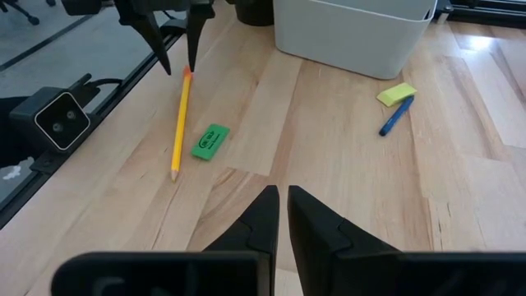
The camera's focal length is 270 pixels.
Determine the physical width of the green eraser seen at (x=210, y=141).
0.022 meters

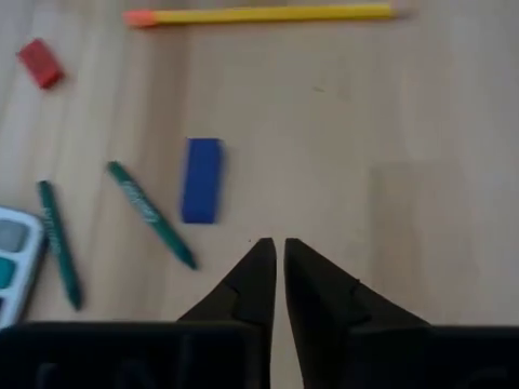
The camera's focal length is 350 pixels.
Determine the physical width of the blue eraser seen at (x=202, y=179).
0.022 meters

